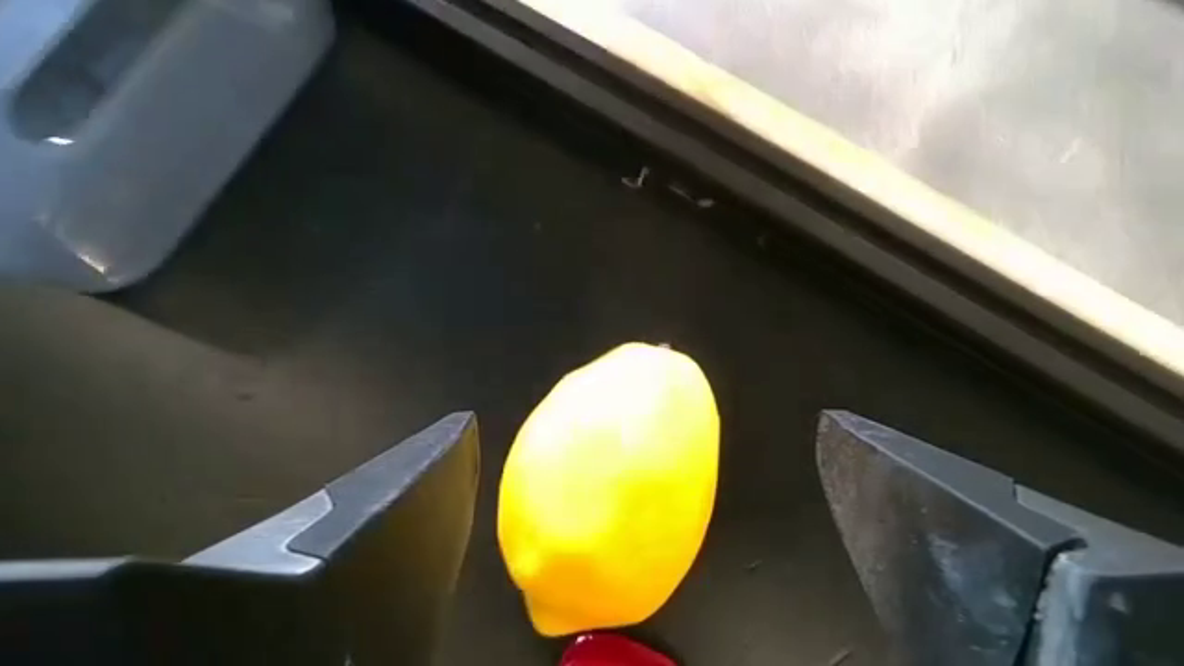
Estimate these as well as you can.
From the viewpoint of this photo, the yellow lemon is 12.1 cm away.
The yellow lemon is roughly 4.7 cm across.
